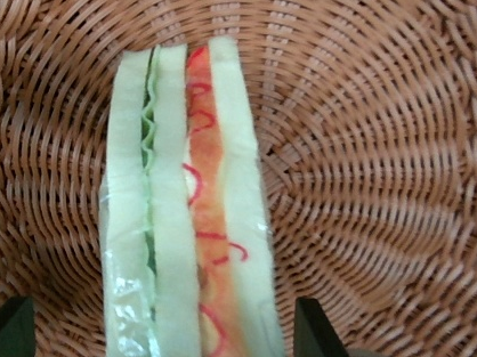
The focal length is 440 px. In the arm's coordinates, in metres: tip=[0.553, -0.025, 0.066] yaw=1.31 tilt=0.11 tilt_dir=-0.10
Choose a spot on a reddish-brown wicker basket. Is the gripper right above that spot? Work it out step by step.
Reddish-brown wicker basket: at (391, 11)
Spot straight below the gripper: (167, 305)
Error right in the picture: about 0.096 m
Error up in the picture: about 0.105 m
Picture right, in the arm's axes = (cos(yaw), sin(yaw)) = (cos(1.31), sin(1.31)) = (0.258, 0.966)
Picture up, in the arm's axes = (-sin(yaw), cos(yaw)) = (-0.966, 0.258)
Move = error right * picture right + error up * picture up = 0.096 * (0.258, 0.966) + 0.105 * (-0.966, 0.258) = (-0.077, 0.120) m
New position = tip + move = (0.553, -0.025) + (-0.077, 0.120) = (0.476, 0.095) m
Distance to move = sqrt((-0.077)^2 + 0.120^2) = 0.143 m
Lined up (within 0.02 m)? 0.143 >= 0.02, so no
